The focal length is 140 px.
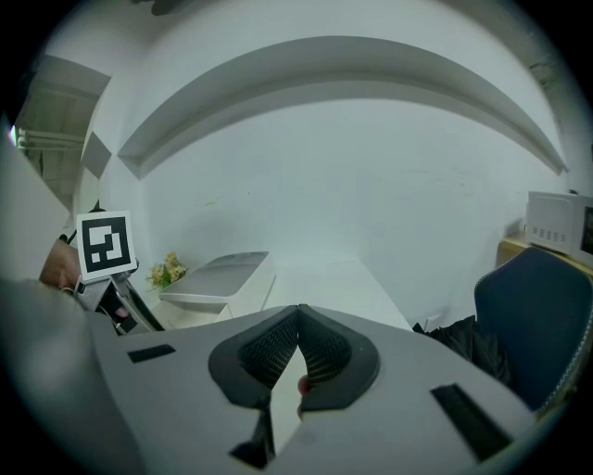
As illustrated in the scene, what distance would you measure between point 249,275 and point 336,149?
0.43 meters

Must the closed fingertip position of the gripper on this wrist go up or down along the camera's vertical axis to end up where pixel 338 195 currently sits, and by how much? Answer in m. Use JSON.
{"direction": "up", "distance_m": 0.186}

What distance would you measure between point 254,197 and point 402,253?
1.823ft

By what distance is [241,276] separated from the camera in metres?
0.27

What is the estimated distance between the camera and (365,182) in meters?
0.40

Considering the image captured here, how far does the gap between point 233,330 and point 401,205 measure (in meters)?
0.53

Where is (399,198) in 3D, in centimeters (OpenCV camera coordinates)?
(33.6, -13.0, 39.2)

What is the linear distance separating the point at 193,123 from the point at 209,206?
0.40 m

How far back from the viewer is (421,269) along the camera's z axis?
42.2 centimetres

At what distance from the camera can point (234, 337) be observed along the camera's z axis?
2.42 inches

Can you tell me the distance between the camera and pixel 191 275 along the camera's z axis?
304 mm

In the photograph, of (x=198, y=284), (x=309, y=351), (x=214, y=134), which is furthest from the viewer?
(x=214, y=134)

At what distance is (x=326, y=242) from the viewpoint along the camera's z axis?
456mm

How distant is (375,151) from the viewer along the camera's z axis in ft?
1.23

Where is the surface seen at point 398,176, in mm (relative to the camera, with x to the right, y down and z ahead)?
(331, -199, 379)

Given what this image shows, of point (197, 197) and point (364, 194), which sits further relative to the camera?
point (197, 197)

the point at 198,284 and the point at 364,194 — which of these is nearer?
the point at 198,284

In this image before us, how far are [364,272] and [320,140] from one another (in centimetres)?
42.7

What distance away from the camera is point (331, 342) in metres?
0.07

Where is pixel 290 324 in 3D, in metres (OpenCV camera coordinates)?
(-0.005, 0.062, 0.090)

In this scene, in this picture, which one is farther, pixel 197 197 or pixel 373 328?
pixel 197 197

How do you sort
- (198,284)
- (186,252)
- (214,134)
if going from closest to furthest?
(198,284), (214,134), (186,252)

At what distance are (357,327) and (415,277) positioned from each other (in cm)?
56.1

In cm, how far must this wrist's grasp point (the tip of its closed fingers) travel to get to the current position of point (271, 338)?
3.5

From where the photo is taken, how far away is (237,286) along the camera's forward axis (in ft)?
0.75

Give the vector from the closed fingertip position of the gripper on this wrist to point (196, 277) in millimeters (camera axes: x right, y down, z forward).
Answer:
(-231, 42, 176)

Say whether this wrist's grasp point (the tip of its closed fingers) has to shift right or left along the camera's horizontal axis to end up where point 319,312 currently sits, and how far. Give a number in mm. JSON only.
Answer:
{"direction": "right", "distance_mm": 22}
